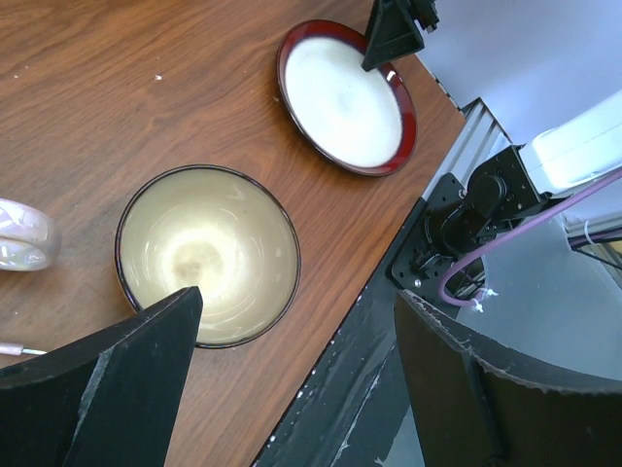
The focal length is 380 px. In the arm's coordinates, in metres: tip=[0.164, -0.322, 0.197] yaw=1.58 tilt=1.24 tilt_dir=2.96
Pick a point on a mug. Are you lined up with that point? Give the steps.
Mug: pixel (29, 233)
Where the gripper would land if lowered straight down: (205, 330)
Offset right in the image ~ -0.102 m
Offset up in the image ~ 0.036 m
Image right, in the arm's axes = (cos(yaw), sin(yaw)) = (cos(1.58), sin(1.58)) = (-0.009, 1.000)
Image up, in the arm's axes = (-sin(yaw), cos(yaw)) = (-1.000, -0.009)
Move = offset right * image right + offset up * image up = -0.102 * (-0.009, 1.000) + 0.036 * (-1.000, -0.009) = (-0.035, -0.102) m
Target = tip + move = (0.164, -0.322) + (-0.035, -0.102) = (0.129, -0.424) m
Distance to move = sqrt((-0.035)**2 + (-0.102)**2) = 0.108 m
Lined up (within 0.02 m)? 0.108 >= 0.02, so no
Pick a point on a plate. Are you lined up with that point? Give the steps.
Plate: pixel (355, 112)
Where the gripper would land if lowered straight down: (205, 330)
Offset right in the image ~ 0.164 m
Offset up in the image ~ 0.270 m
Image right, in the arm's axes = (cos(yaw), sin(yaw)) = (cos(1.58), sin(1.58)) = (-0.009, 1.000)
Image up, in the arm's axes = (-sin(yaw), cos(yaw)) = (-1.000, -0.009)
Move = offset right * image right + offset up * image up = 0.164 * (-0.009, 1.000) + 0.270 * (-1.000, -0.009) = (-0.271, 0.162) m
Target = tip + move = (0.164, -0.322) + (-0.271, 0.162) = (-0.107, -0.160) m
Distance to move = sqrt((-0.271)**2 + 0.162**2) = 0.316 m
Lined up (within 0.02 m)? 0.316 >= 0.02, so no
